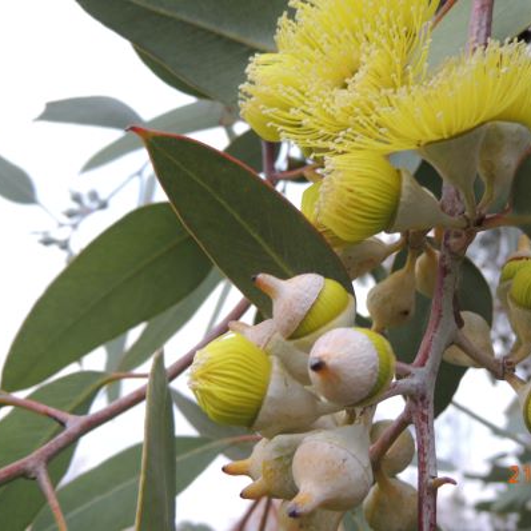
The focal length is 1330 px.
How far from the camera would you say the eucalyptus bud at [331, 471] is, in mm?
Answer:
351
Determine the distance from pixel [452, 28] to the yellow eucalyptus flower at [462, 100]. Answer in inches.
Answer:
3.9
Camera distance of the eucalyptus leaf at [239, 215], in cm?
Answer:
40.8
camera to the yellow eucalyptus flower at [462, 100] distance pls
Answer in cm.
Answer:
36.4
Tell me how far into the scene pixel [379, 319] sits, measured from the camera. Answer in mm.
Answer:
431
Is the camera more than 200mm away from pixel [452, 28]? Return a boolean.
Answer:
true
